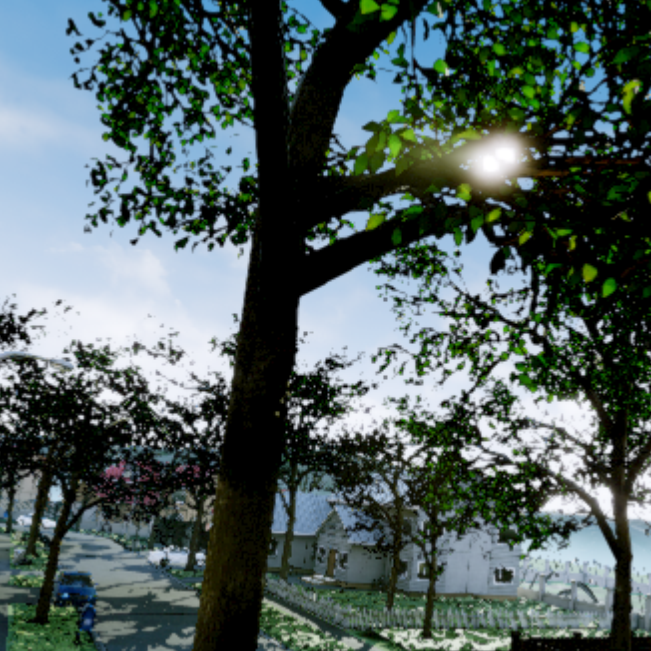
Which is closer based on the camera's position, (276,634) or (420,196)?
(420,196)

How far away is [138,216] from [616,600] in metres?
19.0

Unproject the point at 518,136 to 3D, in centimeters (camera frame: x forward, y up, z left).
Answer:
(659, 191, -203)

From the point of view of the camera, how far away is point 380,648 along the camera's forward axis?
87.9ft

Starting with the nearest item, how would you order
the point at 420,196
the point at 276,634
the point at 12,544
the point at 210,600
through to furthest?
the point at 210,600 → the point at 420,196 → the point at 276,634 → the point at 12,544

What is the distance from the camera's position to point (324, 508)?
55939 millimetres

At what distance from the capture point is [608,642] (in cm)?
2145

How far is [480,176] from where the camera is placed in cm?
475

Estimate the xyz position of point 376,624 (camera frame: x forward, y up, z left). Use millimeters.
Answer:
(30435, -14986, -2650)

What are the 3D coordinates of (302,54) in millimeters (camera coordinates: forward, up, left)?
(15818, 6128, 345)

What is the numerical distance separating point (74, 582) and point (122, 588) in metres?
5.51

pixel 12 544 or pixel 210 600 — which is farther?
pixel 12 544

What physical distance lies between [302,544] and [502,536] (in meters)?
16.7

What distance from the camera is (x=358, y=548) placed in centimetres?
4582

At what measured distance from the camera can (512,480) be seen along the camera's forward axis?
64.3 ft

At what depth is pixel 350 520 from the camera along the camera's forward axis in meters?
47.7

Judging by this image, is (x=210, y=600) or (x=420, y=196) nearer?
(x=210, y=600)

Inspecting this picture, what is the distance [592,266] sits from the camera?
15.8 ft

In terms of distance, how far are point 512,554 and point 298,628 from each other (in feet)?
77.3

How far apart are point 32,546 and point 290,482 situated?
69.6 ft

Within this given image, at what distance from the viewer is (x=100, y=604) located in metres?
32.4

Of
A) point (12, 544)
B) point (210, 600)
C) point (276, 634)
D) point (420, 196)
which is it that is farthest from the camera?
point (12, 544)

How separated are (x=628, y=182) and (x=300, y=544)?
2056 inches
